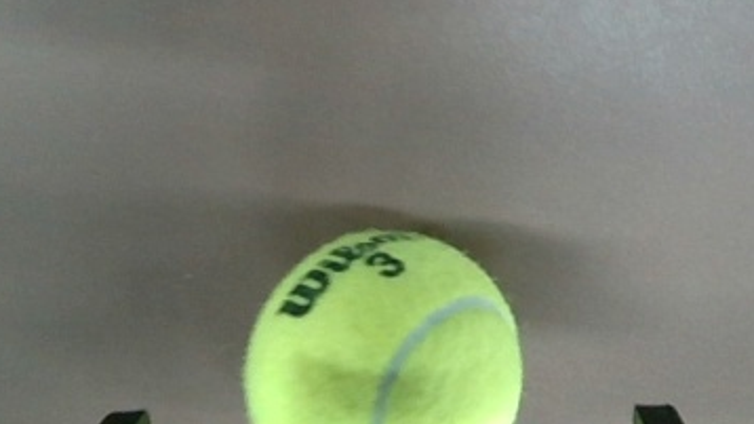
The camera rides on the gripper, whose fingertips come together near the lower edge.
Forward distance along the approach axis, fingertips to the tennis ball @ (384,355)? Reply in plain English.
To be level with the tennis ball @ (384,355), the gripper must still advance 1.2 cm.
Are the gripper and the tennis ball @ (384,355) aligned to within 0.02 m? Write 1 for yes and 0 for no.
1
